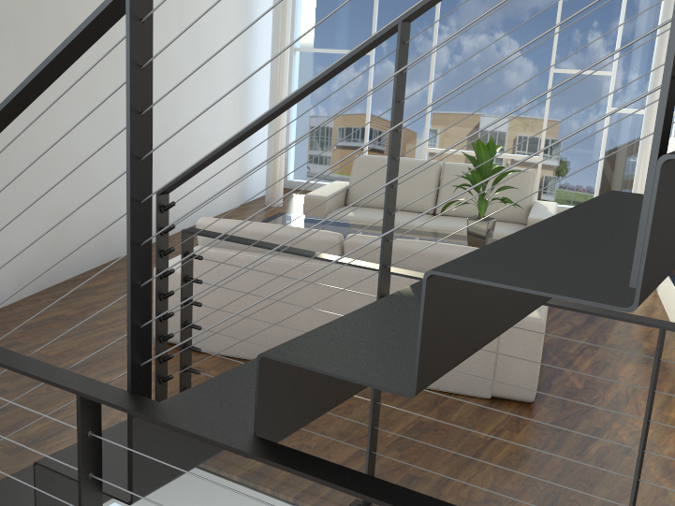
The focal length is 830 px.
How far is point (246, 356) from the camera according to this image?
11.2 feet

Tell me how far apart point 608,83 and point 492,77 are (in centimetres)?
94

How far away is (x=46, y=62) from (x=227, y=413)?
0.63m

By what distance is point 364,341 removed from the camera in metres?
1.25

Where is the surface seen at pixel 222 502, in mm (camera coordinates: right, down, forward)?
(-355, 772, 2527)

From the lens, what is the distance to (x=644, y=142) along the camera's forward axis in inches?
241

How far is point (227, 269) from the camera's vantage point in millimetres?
3364

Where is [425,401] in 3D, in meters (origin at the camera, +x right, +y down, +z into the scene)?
(0.33, 0.56, 3.14)

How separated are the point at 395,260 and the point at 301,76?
4793 mm

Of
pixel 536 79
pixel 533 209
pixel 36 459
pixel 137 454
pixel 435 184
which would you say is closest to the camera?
pixel 137 454

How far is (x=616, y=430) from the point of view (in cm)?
300

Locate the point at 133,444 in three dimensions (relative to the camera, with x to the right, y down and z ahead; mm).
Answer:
(-336, 316, 1342)

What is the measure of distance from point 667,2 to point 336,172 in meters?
3.14

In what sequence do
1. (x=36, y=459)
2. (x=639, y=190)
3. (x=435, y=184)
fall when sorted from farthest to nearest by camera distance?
1. (x=639, y=190)
2. (x=435, y=184)
3. (x=36, y=459)

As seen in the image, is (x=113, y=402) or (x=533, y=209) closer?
(x=113, y=402)

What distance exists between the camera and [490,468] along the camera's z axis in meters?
2.65

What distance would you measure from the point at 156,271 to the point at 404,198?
3546 mm

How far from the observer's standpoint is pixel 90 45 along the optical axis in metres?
1.30

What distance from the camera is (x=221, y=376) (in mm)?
1506

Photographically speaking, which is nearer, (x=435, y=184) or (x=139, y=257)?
(x=139, y=257)

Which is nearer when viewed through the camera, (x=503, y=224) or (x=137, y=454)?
(x=137, y=454)

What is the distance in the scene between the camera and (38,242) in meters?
4.13

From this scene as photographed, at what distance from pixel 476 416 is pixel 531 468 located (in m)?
0.39
